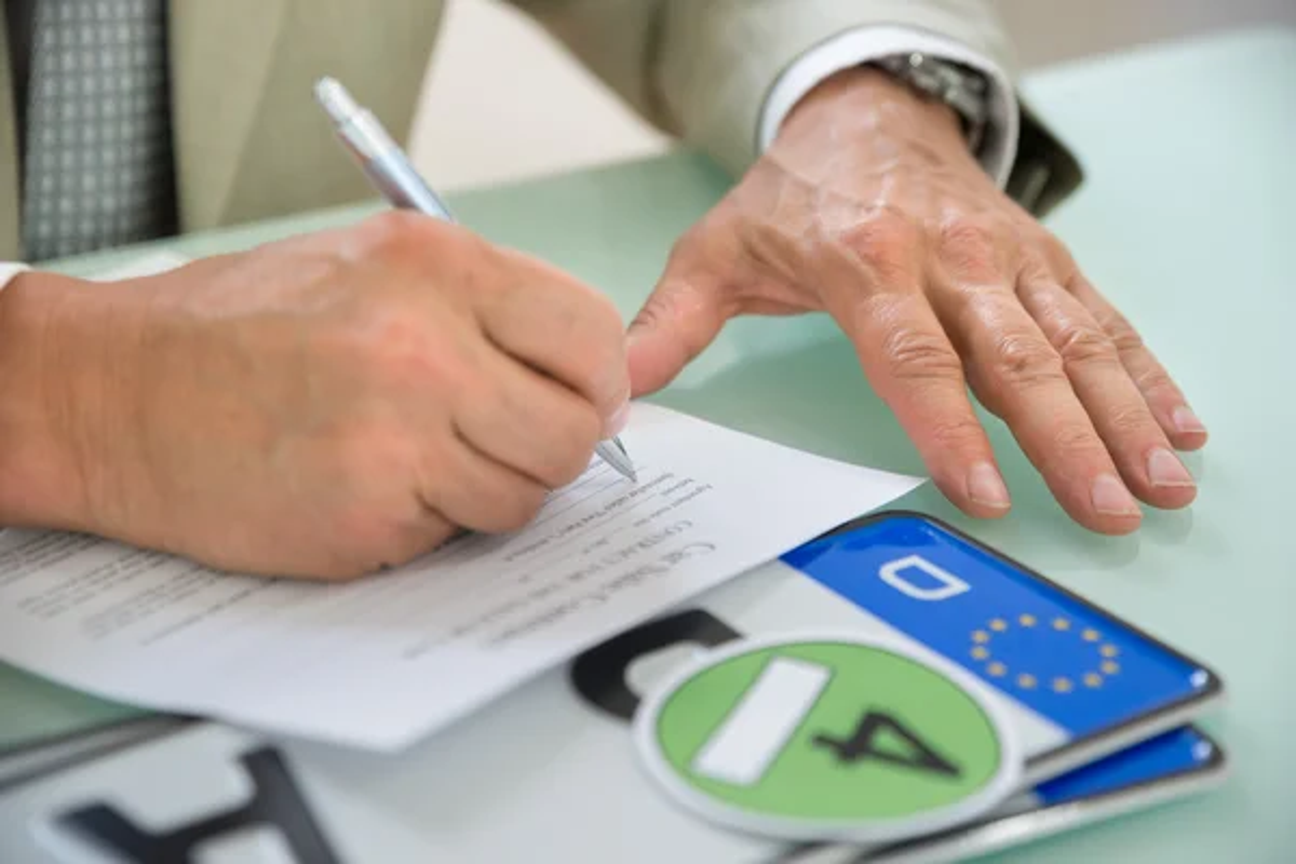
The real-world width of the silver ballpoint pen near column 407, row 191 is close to 0.4 in.
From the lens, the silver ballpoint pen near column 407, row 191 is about 19.2 in away.
